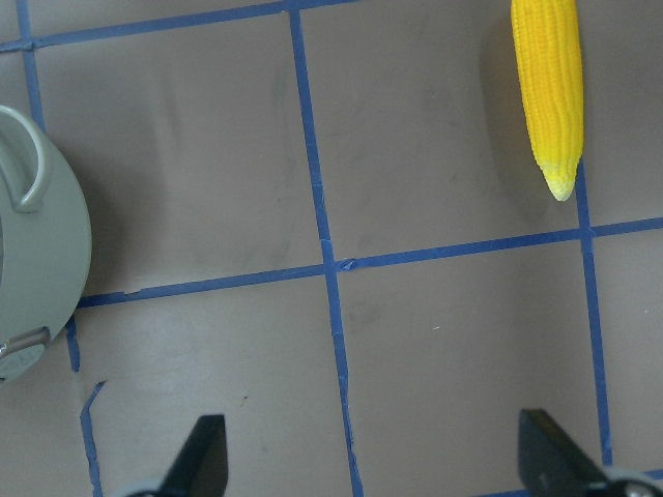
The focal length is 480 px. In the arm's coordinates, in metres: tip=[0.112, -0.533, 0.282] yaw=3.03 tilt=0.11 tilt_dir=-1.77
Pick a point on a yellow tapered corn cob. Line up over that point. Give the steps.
Yellow tapered corn cob: pixel (546, 36)
Spot straight below the gripper: (347, 314)
Gap right in the image ≈ 0.166 m
Gap up in the image ≈ 0.229 m
Image right, in the arm's axes = (cos(yaw), sin(yaw)) = (cos(3.03), sin(3.03)) = (-0.994, 0.111)
Image up, in the arm's axes = (-sin(yaw), cos(yaw)) = (-0.111, -0.994)
Move = gap right · image right + gap up · image up = 0.166 · (-0.994, 0.111) + 0.229 · (-0.111, -0.994) = (-0.190, -0.209) m
Target = tip + move = (0.112, -0.533) + (-0.190, -0.209) = (-0.078, -0.742) m
Length of the move = √((-0.190)² + (-0.209)²) = 0.282 m
Already lined up (within 0.02 m)? 0.282 ≥ 0.02, so no
